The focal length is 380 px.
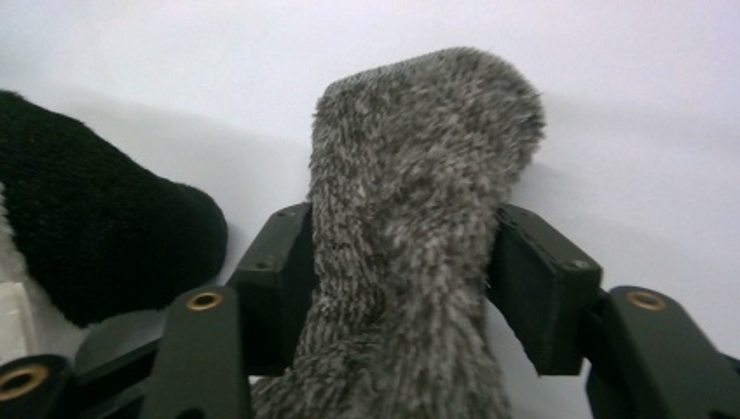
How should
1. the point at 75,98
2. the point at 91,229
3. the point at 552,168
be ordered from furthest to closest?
the point at 75,98 → the point at 552,168 → the point at 91,229

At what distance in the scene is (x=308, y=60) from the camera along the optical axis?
0.21 meters

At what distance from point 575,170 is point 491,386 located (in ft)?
0.35

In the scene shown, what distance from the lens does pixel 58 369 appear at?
5.7 centimetres

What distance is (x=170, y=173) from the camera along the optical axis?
0.20 metres

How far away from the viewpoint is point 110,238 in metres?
0.12

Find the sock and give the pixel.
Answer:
[419,157]

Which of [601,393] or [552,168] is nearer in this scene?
[601,393]

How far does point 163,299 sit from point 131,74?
7.27 inches

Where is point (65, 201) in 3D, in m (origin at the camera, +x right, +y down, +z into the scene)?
(-0.092, -0.003, 0.115)

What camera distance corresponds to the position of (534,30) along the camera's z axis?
0.604 ft

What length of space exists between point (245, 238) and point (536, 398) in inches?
5.09

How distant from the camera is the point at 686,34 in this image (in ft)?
0.53

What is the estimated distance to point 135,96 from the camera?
242 mm

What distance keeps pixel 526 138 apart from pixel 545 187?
4.0 centimetres

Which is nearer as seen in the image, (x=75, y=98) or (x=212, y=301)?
(x=212, y=301)

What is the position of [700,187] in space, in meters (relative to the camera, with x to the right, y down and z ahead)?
(0.118, -0.008, 0.133)

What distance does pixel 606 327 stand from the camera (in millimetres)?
66
